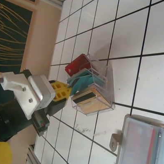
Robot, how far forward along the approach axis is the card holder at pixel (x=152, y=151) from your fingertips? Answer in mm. 112
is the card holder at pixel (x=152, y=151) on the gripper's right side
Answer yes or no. Yes
